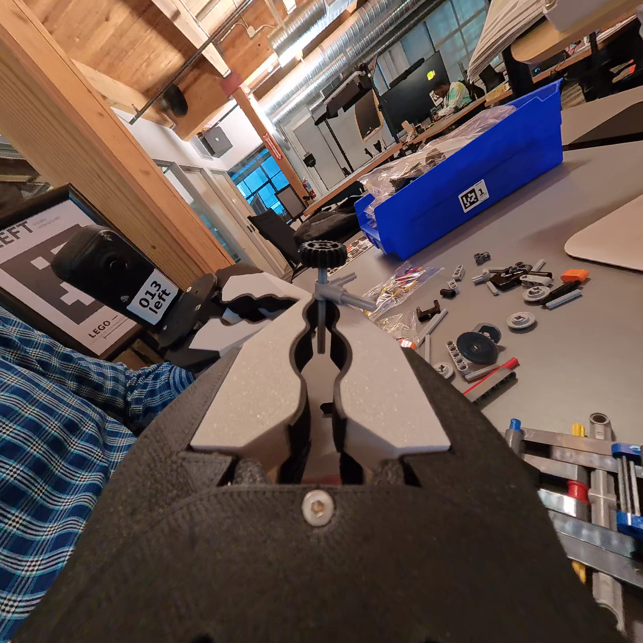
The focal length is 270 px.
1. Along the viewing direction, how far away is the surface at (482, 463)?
Around 2.4 in.
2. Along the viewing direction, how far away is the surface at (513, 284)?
Around 9.9 in.
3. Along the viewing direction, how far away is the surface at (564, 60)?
Around 66.6 in.
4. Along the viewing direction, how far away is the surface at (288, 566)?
Around 1.7 in.
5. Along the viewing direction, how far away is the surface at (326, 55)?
Around 187.7 in.
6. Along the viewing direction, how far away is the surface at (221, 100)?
Around 169.9 in.
